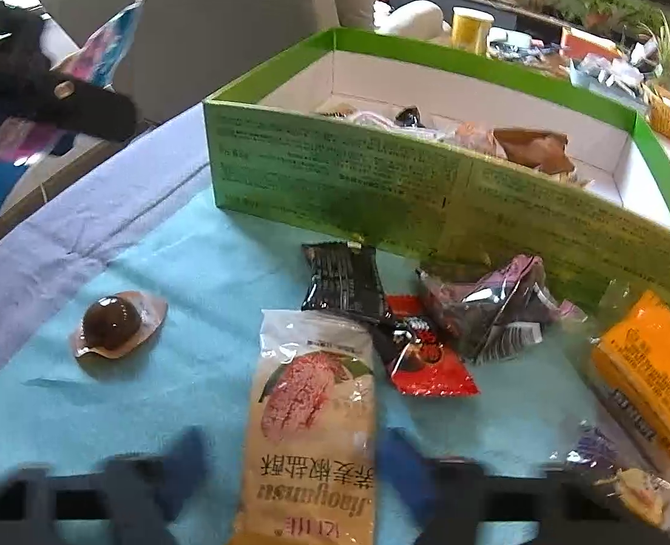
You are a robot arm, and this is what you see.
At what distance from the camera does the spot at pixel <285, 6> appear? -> 52.4 centimeters.
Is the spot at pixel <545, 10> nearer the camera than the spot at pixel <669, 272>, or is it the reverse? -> The spot at pixel <669, 272>.
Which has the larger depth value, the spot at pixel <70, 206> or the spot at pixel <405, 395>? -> The spot at pixel <70, 206>.
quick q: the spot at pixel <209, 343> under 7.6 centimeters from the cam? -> No.
